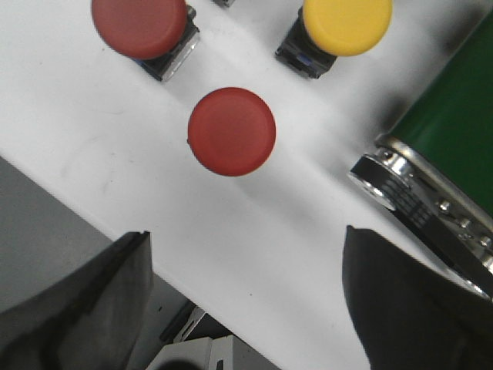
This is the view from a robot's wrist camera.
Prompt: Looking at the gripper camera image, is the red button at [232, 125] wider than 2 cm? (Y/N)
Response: Y

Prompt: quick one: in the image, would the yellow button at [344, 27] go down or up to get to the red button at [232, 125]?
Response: down

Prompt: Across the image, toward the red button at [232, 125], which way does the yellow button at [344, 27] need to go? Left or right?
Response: left

